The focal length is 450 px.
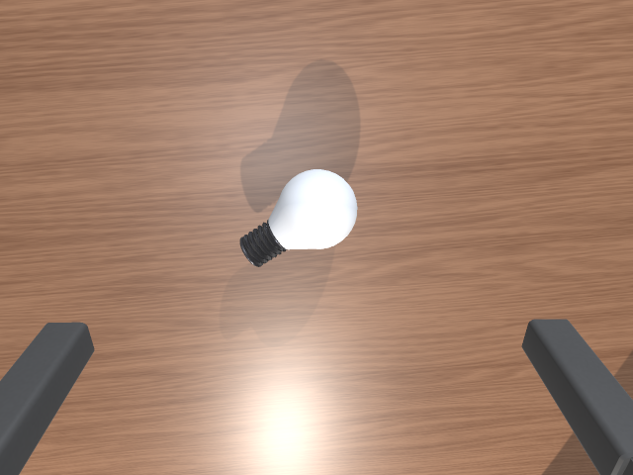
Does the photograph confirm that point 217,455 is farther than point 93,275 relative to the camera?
Yes

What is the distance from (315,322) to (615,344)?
183 millimetres

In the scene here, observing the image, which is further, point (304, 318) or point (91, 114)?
point (304, 318)

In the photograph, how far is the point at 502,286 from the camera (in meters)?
0.25

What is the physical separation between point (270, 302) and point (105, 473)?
0.589 ft

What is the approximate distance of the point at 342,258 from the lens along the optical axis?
0.768 feet

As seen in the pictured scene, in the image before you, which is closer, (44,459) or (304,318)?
(304,318)

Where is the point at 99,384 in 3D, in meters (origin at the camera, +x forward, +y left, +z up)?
(0.266, 0.129, -0.087)

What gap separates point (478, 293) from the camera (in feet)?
0.81

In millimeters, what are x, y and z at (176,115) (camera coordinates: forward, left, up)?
(197, 62, 54)

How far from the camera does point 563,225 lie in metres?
0.23

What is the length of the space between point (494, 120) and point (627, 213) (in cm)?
9.2

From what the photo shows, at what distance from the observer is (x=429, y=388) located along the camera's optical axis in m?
0.28

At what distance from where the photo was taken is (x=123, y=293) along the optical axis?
238 millimetres

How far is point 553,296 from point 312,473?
198 millimetres

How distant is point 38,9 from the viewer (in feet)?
0.58

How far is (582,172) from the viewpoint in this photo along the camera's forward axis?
0.716 ft
